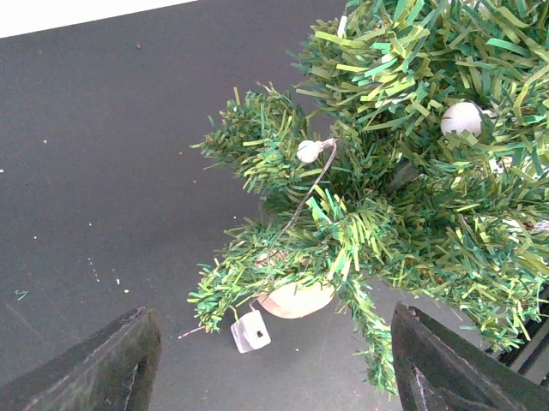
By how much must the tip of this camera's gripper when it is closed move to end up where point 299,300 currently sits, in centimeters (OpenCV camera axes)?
(2.5, 6.5, 26.3)

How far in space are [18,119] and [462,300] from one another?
518mm

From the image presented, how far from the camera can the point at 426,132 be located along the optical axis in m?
0.145

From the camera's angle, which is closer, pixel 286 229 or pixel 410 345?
pixel 410 345

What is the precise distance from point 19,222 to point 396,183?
39.9 cm

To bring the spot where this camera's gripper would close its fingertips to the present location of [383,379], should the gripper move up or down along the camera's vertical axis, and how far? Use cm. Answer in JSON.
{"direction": "down", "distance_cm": 11.1}

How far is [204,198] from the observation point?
0.436 m

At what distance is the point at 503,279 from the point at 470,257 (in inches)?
0.80

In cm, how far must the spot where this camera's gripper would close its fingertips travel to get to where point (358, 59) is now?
9.0

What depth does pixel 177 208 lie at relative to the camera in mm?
422

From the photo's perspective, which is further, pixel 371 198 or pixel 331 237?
pixel 371 198

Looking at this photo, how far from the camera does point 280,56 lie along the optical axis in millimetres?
580

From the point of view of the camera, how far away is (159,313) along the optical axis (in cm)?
36.6

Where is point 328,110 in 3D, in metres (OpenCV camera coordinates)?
(0.025, -0.046, 0.161)

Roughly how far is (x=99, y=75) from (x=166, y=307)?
0.344 metres

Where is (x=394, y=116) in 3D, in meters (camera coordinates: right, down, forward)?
(0.050, -0.039, 0.141)

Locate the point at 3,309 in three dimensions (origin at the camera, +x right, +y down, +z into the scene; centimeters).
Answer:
(-27.4, 10.3, 33.5)

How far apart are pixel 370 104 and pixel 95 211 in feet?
1.215

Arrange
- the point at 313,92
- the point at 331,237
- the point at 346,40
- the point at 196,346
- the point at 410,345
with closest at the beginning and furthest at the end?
the point at 410,345 → the point at 346,40 → the point at 331,237 → the point at 313,92 → the point at 196,346

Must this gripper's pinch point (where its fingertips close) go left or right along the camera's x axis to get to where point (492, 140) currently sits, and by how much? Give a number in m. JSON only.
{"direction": "right", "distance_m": 0.066}

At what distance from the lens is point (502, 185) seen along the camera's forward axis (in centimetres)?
13.4

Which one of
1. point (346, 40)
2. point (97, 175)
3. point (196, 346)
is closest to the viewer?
point (346, 40)

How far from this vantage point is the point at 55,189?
39.6cm

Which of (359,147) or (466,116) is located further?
(359,147)

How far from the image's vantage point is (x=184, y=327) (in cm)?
36.6

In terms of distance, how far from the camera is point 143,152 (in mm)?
443

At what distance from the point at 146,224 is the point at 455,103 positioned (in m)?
0.361
